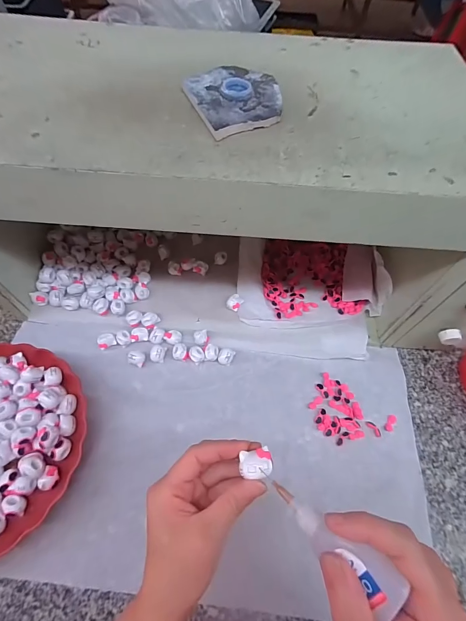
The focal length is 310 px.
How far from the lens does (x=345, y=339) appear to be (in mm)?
479

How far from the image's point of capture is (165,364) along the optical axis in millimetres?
461

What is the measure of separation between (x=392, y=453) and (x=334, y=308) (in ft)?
0.722

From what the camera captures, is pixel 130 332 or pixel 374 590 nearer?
pixel 374 590

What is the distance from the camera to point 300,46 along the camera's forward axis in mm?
371

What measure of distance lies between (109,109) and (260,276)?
312mm

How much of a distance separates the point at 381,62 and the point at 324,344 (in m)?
0.365

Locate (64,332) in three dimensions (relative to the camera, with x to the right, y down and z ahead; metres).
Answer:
(-0.262, 0.034, 0.477)

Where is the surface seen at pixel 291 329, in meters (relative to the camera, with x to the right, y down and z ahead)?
(0.092, 0.029, 0.478)

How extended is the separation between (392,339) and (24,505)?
52.9 cm

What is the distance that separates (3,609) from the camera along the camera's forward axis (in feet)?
1.050

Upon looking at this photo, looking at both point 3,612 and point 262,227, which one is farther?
point 3,612

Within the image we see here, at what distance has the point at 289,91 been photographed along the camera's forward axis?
12.08 inches

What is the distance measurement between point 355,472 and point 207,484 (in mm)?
242

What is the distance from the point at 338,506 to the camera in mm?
379

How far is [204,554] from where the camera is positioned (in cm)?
21.3

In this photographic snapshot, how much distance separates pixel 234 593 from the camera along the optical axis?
13.28 inches

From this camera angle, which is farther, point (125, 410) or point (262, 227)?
point (125, 410)

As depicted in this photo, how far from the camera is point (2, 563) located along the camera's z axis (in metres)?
0.341

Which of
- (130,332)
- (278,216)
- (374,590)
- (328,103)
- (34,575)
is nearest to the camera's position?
(374,590)

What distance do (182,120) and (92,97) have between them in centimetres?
9.5

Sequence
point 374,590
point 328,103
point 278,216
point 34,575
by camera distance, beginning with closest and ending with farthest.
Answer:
point 374,590 → point 278,216 → point 328,103 → point 34,575

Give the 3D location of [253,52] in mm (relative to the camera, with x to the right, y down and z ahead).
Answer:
(23, -292, 347)
